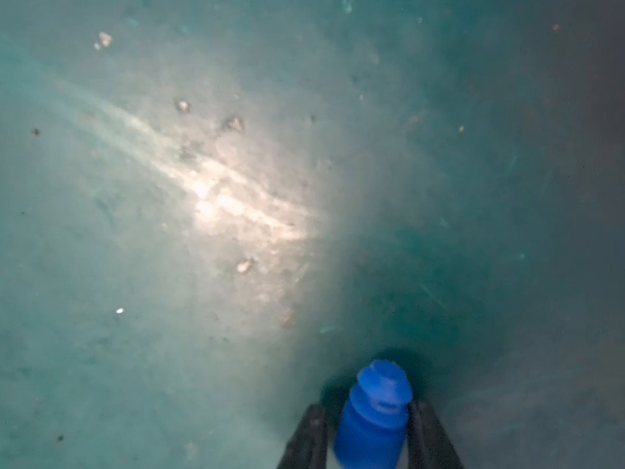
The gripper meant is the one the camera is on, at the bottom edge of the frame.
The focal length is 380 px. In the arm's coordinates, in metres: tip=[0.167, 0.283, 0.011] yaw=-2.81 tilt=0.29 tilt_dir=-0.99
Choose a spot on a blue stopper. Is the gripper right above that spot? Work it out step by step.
Blue stopper: pixel (371, 434)
Where the gripper would land: (361, 430)
Gap right in the picture ≈ 0.003 m
Gap up in the picture ≈ 0.008 m
Picture right, in the arm's axes = (cos(yaw), sin(yaw)) = (cos(-2.81), sin(-2.81)) = (-0.946, -0.326)
Picture up, in the arm's axes = (-sin(yaw), cos(yaw)) = (0.326, -0.946)
Move = gap right * picture right + gap up * picture up = 0.003 * (-0.946, -0.326) + 0.008 * (0.326, -0.946) = (0.000, -0.009) m
New position = tip + move = (0.167, 0.283) + (0.000, -0.009) = (0.167, 0.274) m
Length of the move = sqrt(0.000^2 + (-0.009)^2) = 0.009 m
Lined up (within 0.02 m)? 0.009 < 0.02, so yes
